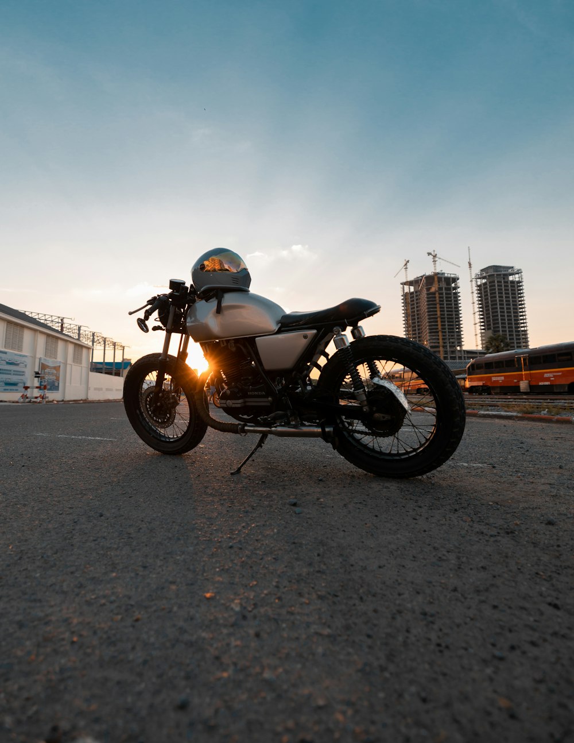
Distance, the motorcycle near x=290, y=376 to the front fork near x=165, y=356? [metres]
0.91 metres.
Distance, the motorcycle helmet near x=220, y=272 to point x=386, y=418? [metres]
1.21 metres.
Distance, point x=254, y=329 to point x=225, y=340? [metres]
0.20 metres.
